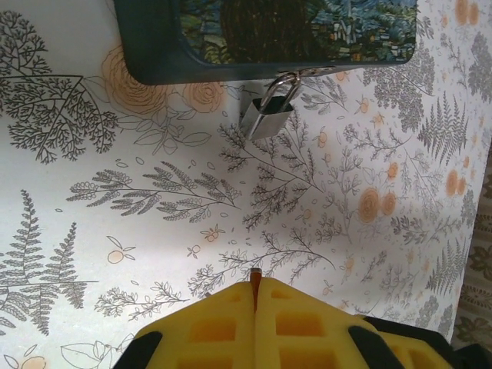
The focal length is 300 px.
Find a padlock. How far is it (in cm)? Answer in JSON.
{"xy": [269, 117], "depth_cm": 19.5}
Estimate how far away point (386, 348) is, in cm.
5.7
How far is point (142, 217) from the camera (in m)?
0.181
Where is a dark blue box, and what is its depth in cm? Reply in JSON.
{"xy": [154, 65], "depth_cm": 13.8}
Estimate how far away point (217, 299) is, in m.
0.078
